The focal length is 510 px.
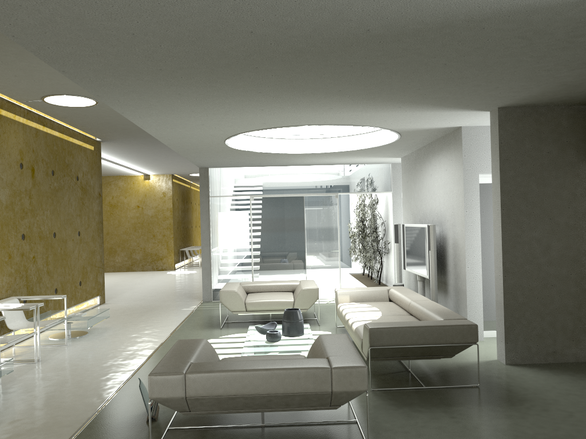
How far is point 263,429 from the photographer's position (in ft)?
12.6

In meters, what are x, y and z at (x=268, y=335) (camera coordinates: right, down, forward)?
(-0.27, 1.31, 5.72)

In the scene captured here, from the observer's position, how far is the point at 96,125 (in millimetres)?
8672

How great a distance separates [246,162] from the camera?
373 inches

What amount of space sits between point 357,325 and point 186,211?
15.3 metres

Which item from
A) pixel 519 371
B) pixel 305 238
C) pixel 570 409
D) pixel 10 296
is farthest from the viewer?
pixel 305 238

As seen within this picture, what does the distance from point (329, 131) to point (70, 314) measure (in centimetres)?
472

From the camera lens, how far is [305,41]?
3.21 metres

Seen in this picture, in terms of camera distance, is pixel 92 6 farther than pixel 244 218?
No

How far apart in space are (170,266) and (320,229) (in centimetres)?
859

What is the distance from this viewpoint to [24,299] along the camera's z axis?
662 centimetres

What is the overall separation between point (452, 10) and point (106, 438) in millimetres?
3697

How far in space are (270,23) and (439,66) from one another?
60.3 inches

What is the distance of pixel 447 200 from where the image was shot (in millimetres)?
6967

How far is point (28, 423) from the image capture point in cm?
407

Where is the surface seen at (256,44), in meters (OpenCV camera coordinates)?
(-0.23, -1.12, 3.23)

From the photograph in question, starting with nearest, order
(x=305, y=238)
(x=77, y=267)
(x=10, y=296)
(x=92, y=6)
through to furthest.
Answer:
(x=92, y=6)
(x=10, y=296)
(x=77, y=267)
(x=305, y=238)

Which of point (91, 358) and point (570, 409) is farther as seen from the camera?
point (91, 358)

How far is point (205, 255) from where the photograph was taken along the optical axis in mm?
10230

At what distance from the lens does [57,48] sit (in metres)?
3.22

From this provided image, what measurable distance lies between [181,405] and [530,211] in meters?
4.00

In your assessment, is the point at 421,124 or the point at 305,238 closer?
the point at 421,124

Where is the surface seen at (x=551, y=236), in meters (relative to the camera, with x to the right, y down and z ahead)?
(2.72, 0.18, 5.33)
